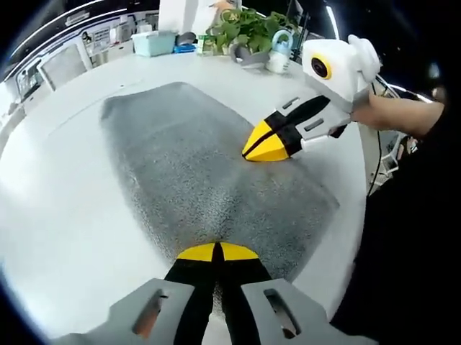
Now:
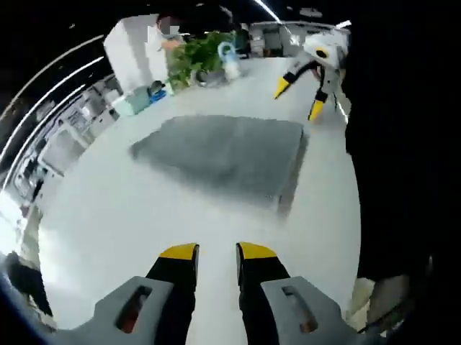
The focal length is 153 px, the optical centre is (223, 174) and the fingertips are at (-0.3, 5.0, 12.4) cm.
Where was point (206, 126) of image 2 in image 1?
[206, 114]
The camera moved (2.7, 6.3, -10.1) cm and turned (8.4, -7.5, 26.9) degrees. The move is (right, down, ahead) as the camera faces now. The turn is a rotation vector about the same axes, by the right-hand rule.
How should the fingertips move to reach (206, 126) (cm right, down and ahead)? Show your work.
Same point in image 1: (206, 114)
Lens distortion: small
Without the rotation = (206, 114) rotated by (-8.4, 7.5, -26.9) degrees = (207, 147)
Disparity in y = 147 - 126 = 21 px
Pixels from centre = 147 - 174 = -27 px
Depth = (focal length × move down - pixels from centre × move ahead) / disparity = (153 × 6.3 - (-27) × (-10.1)) / 21 = (963.9 - 272.7) / 21 = 691.2 / 21 = 32.9 cm
Right of the camera ≈ -3.8 cm
Down from the camera ≈ -10.6 cm
Offset = (right, down, depth) - fingertips = (-3.8, -10.6, 32.9) - (-0.3, 5.0, 12.4) = (-3.5, -15.6, 20.5) cm
If I closed now, would that point be between the fingertips? no
